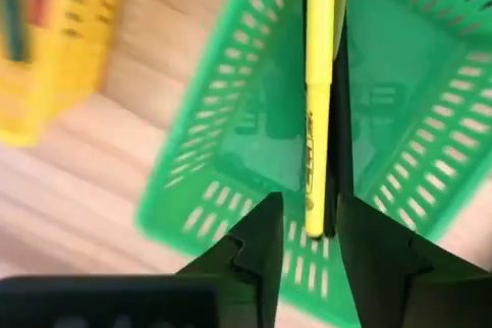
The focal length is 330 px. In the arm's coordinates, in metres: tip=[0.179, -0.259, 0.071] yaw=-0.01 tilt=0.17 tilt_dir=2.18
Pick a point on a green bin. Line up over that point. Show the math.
Green bin: at (407, 86)
Going straight down, the gripper lands at: (314, 165)
Error right in the picture ≈ 0.047 m
Error up in the picture ≈ 0.035 m
Picture right, in the arm's axes = (cos(yaw), sin(yaw)) = (cos(-0.01), sin(-0.01)) = (1.000, -0.010)
Picture up, in the arm's axes = (-sin(yaw), cos(yaw)) = (0.010, 1.000)
Move = error right · picture right + error up · picture up = 0.047 · (1.000, -0.010) + 0.035 · (0.010, 1.000) = (0.047, 0.035) m
New position = tip + move = (0.179, -0.259) + (0.047, 0.035) = (0.226, -0.224) m
Length of the move = √(0.047² + 0.035²) = 0.059 m
Lined up before the move (within 0.02 m)? 0.059 ≥ 0.02, so no
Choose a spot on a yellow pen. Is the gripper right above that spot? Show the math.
Yellow pen: at (318, 97)
Going straight down, the gripper lands at: (314, 165)
Error right in the picture ≈ 0.001 m
Error up in the picture ≈ 0.031 m
Picture right, in the arm's axes = (cos(yaw), sin(yaw)) = (cos(-0.01), sin(-0.01)) = (1.000, -0.010)
Picture up, in the arm's axes = (-sin(yaw), cos(yaw)) = (0.010, 1.000)
Move = error right · picture right + error up · picture up = 0.001 · (1.000, -0.010) + 0.031 · (0.010, 1.000) = (0.001, 0.031) m
New position = tip + move = (0.179, -0.259) + (0.001, 0.031) = (0.180, -0.228) m
Length of the move = √(0.001² + 0.031²) = 0.031 m
Lined up (within 0.02 m)? 0.031 ≥ 0.02, so no
